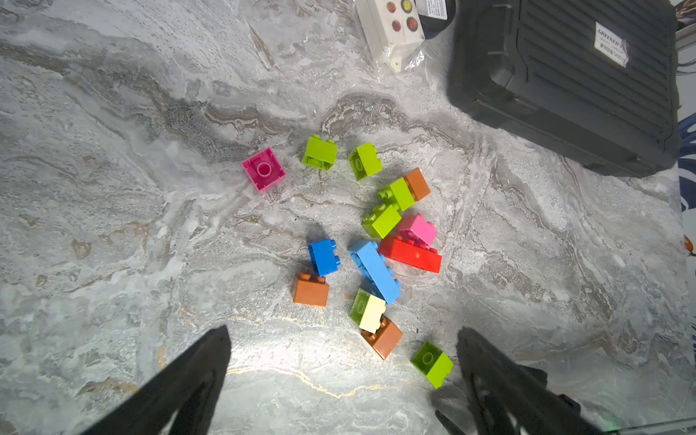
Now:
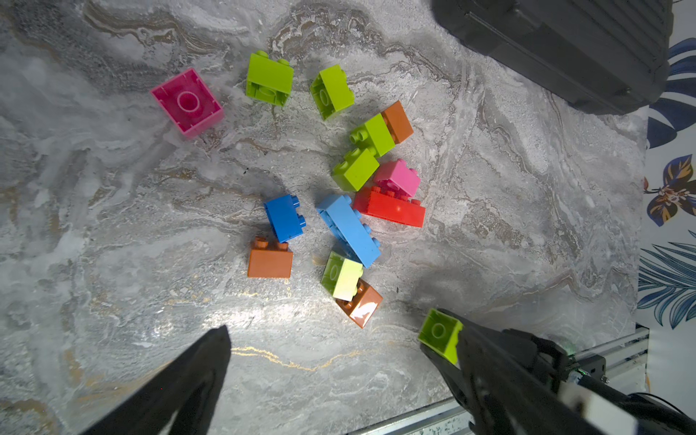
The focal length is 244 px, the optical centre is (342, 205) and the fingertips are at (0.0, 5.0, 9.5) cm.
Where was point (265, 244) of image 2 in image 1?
[308, 277]
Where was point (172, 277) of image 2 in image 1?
[236, 298]
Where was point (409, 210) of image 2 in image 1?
[427, 257]
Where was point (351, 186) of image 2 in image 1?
[377, 234]
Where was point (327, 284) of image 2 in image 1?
[354, 316]
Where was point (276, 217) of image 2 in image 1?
[317, 255]
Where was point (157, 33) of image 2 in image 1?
[246, 122]
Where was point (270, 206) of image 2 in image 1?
[313, 247]
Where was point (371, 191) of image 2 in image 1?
[394, 239]
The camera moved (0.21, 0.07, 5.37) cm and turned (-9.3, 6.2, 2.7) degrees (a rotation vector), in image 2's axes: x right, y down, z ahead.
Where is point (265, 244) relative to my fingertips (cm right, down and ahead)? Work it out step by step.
Match in image 1: (308, 277)
Lens distortion: small
Corrected for the turn = (308, 277) rotated by (9.3, -6.2, -2.7) degrees = (285, 239)
Disparity in x = 285 − 265 = 20 px
Pixels from centre = 285 − 342 = -57 px
Depth = (focal length × move right − pixels from centre × move ahead) ÷ disparity = (244 × 0.21 − (-57) × 5.37) ÷ 20 = (51.24 − (-306.09)) ÷ 20 = 357.33 ÷ 20 = 17.9 cm
Right of the camera ≈ -5.7 cm
Down from the camera ≈ 2.7 cm
From the fingertips = (right, down, depth) − fingertips = (-5.7, 2.7, 17.9) − (0.0, 5.0, 9.5) = (-5.7, -2.3, 8.4) cm
Between the fingers? no
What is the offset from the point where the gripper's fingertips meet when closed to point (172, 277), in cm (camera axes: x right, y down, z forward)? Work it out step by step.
Match in image 1: (236, 298)
Lens distortion: small
Corrected for the turn = (236, 298) rotated by (9.3, -6.2, -2.7) degrees = (213, 264)
Disparity in x = 213 − 172 = 41 px
Pixels from centre = 213 − 342 = -129 px
Depth = (focal length × move right − pixels from centre × move ahead) ÷ disparity = (244 × 0.21 − (-129) × 5.37) ÷ 41 = (51.24 − (-692.73)) ÷ 41 = 743.97 ÷ 41 = 18.1 cm
Right of the camera ≈ -12.7 cm
Down from the camera ≈ 5.0 cm
From the fingertips = (right, down, depth) − fingertips = (-12.7, 5.0, 18.1) − (0.0, 5.0, 9.5) = (-12.7, 0.0, 8.6) cm
Between the fingers? no
